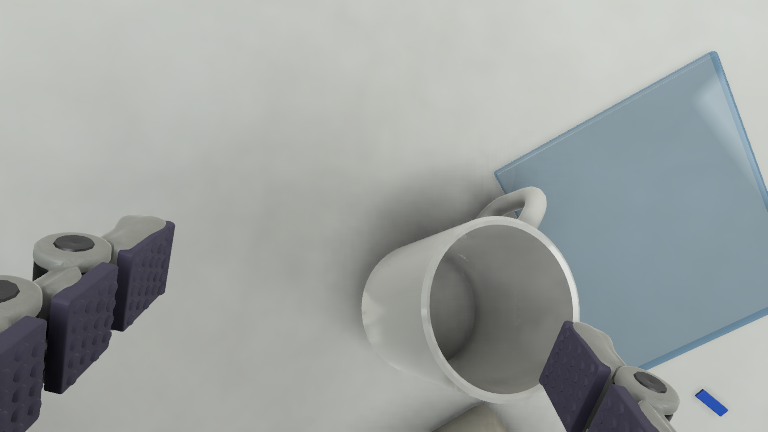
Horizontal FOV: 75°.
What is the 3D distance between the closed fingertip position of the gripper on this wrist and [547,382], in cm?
5.9

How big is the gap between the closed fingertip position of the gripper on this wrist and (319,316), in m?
0.20

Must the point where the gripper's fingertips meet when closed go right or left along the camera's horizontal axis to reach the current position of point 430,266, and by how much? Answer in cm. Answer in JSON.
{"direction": "right", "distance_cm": 2.5}

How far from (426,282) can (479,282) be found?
106 millimetres

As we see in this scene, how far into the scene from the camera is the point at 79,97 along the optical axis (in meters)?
0.29

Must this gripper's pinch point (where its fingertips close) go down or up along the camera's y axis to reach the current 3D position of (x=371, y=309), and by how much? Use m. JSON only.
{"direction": "down", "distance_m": 0.026}

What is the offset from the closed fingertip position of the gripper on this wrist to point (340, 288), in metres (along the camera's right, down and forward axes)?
(-0.024, 0.022, 0.184)

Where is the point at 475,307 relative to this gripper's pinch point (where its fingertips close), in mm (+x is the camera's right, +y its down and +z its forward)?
(64, 33, 173)

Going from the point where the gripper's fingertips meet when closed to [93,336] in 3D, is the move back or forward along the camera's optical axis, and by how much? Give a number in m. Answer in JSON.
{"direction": "back", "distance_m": 0.040}

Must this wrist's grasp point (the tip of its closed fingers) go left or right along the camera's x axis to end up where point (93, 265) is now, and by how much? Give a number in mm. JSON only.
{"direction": "left", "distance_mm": 59}

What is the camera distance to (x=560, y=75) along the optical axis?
289 millimetres

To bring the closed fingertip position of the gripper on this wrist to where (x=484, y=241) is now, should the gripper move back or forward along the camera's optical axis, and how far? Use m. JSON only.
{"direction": "forward", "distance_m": 0.123}

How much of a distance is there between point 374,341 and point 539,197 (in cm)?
12.2

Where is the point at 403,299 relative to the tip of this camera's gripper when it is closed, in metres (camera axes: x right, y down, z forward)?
(0.014, 0.013, 0.085)

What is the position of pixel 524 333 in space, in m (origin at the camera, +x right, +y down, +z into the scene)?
(0.076, 0.063, 0.268)

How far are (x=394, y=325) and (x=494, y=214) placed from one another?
101 mm

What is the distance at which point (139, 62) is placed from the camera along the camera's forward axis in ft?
0.94

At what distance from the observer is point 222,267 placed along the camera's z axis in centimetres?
32.7

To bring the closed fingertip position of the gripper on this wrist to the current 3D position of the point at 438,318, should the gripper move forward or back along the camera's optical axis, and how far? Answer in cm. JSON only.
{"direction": "forward", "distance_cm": 16.3}

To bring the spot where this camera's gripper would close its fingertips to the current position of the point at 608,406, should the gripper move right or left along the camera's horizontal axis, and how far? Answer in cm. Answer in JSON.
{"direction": "right", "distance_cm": 5.9}
